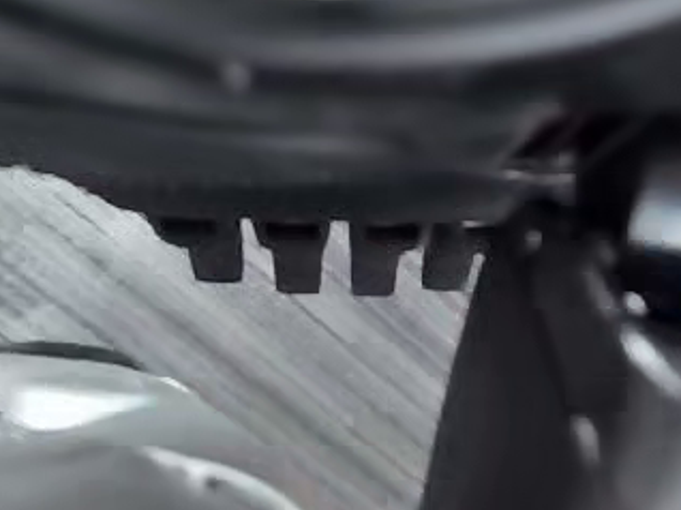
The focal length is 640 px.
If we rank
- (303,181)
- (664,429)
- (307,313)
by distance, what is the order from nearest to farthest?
(664,429)
(303,181)
(307,313)

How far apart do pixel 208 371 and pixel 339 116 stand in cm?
59.2

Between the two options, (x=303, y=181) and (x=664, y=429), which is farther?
(x=303, y=181)

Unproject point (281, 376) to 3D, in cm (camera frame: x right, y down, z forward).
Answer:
(-6.0, 12.5, 64.6)

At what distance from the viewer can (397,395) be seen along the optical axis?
0.699 metres

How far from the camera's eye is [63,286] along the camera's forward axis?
571 mm

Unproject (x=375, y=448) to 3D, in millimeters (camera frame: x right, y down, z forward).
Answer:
(39, 214, 687)

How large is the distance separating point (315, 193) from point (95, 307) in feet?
1.809

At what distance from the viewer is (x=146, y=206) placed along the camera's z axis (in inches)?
3.91

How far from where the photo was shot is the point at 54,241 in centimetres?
57.0

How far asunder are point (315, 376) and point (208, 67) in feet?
2.062

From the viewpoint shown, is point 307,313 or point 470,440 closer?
point 470,440

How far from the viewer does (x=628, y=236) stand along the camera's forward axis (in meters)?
0.050

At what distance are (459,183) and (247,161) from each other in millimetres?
22

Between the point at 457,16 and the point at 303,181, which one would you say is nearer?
the point at 457,16

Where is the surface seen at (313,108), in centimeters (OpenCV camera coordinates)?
(-0.2, -1.2, 5.3)

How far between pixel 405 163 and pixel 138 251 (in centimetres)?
56.9

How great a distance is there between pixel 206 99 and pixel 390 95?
0.57 inches

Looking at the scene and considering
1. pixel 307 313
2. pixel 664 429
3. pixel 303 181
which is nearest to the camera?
pixel 664 429

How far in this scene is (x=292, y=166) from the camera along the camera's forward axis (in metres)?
0.063

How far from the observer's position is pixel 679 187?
0.050 meters

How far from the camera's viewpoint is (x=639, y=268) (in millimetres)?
49

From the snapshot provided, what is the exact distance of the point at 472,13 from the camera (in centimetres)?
4.7
